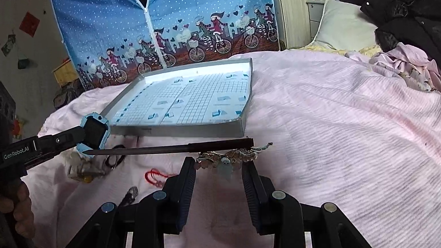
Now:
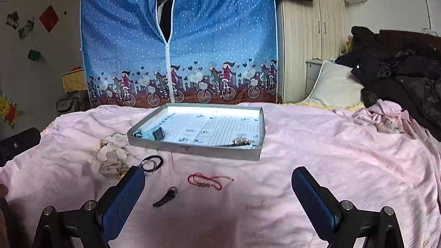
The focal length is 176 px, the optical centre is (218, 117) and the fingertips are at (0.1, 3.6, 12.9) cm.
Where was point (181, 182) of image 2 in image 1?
[141, 180]
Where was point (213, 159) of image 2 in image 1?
[183, 141]
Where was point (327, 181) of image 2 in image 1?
[344, 173]
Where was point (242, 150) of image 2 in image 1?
[215, 125]
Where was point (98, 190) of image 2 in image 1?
[65, 200]
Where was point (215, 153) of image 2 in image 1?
[184, 132]
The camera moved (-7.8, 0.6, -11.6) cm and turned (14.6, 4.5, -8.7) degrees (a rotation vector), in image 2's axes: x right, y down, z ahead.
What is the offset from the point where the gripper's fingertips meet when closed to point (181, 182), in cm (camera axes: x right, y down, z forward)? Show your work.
In image 1: (141, 180)
Lens distortion: too large to triangulate
Estimated depth ≈ 30.6 cm
Right of the camera ≈ -6.8 cm
Down from the camera ≈ 12.0 cm
From the fingertips = (right, down, depth) − fingertips = (-6.8, 12.0, 30.6) − (0.1, 3.6, 12.9) = (-6.9, 8.4, 17.7) cm
Between the fingers? no
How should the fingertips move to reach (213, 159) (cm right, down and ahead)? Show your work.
In image 1: (183, 141)
Lens distortion: small
With the camera's turn undone = (183, 141) rotated by (-14.6, -4.5, 8.7) degrees = (158, 183)
Disparity in x = 158 − 213 = -55 px
Pixels from centre = 158 − 218 = -60 px
Depth = (focal length × move right − pixels from centre × move ahead) ÷ disparity = (176 × (-7.8) − (-60) × (-11.6)) ÷ (-55) = (-1372.8 − 696) ÷ (-55) = -2068.8 ÷ (-55) = 37.6 cm
Right of the camera = (x − centre x) × depth ÷ focal length = (213 − 218) × 37.6 ÷ 176 = -1.1 cm
Down from the camera = (y − centre y) × depth ÷ focal length = (159 − 117) × 37.6 ÷ 176 = 9.0 cm
From the fingertips = (right, down, depth) − fingertips = (-1.1, 9.0, 37.6) − (0.1, 3.6, 12.9) = (-1.2, 5.4, 24.7) cm
Between the fingers? no
